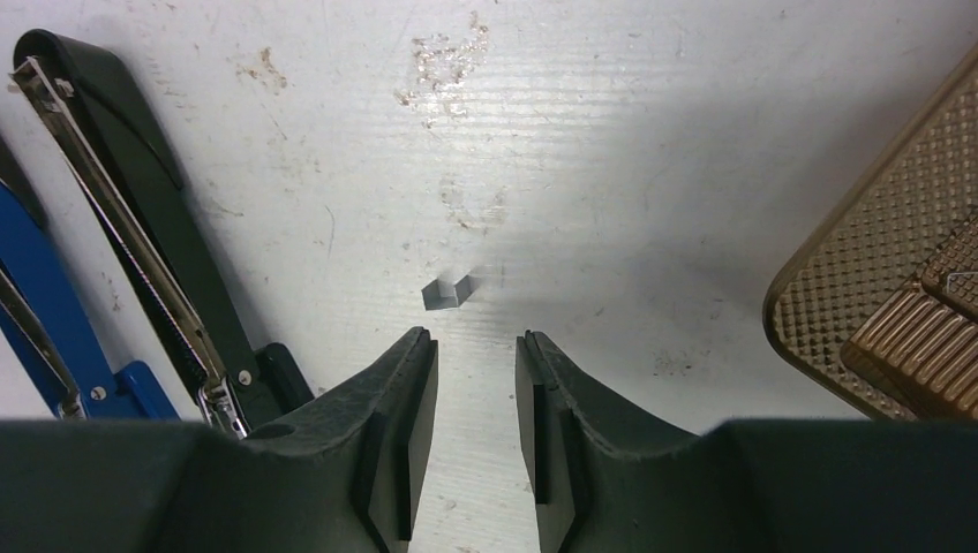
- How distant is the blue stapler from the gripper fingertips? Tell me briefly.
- The blue stapler lies roughly 7.6 inches from the fingertips.
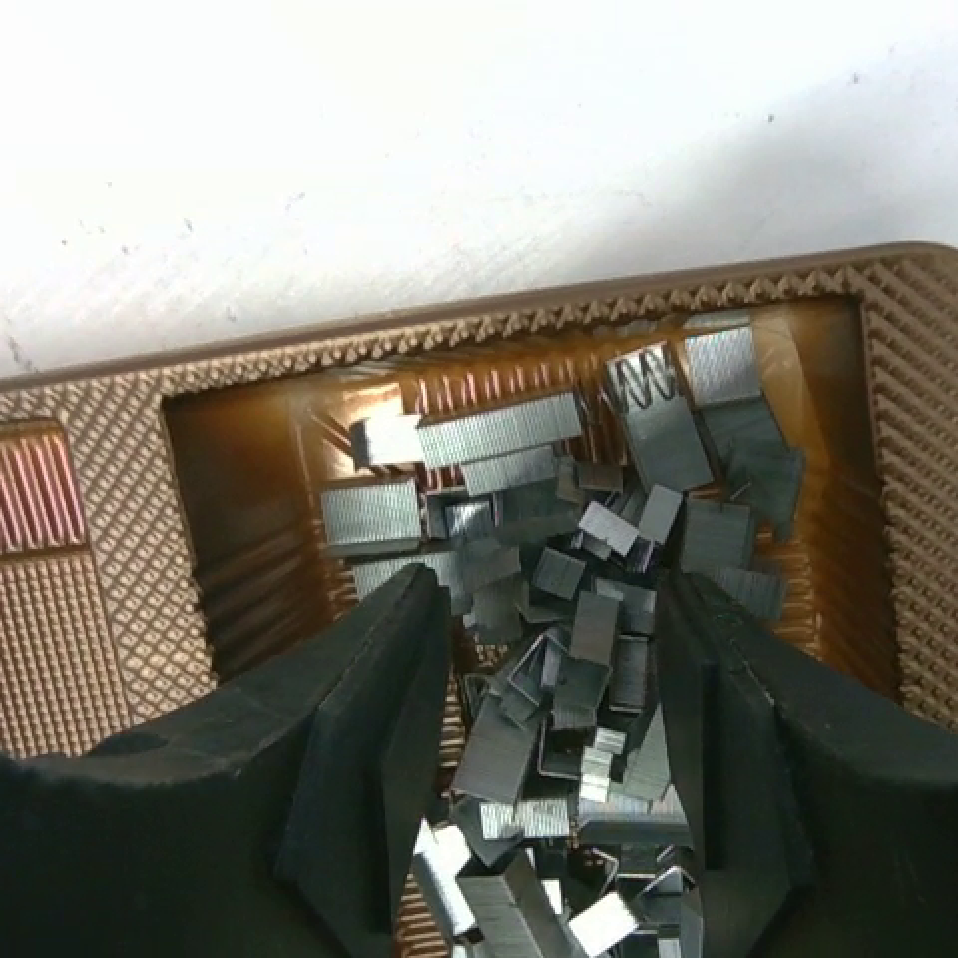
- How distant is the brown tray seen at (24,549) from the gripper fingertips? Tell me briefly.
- The brown tray lies roughly 4.2 inches from the fingertips.
